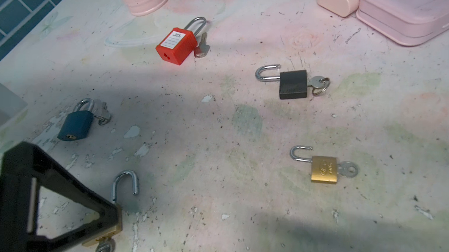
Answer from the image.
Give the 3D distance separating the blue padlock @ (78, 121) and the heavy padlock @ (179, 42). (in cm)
Roughly 16.7 cm.
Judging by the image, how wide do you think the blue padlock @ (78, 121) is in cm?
Roughly 3.6 cm.
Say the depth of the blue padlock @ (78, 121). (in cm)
Roughly 26.5 cm.
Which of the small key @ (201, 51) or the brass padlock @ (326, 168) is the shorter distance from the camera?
The brass padlock.
